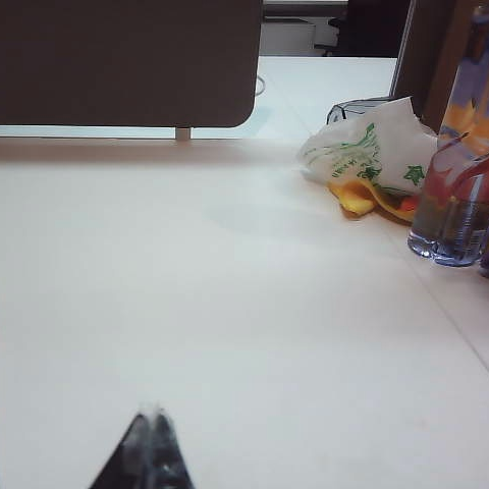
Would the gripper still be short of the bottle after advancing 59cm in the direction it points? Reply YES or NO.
NO
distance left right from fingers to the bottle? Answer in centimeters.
right 22.7cm
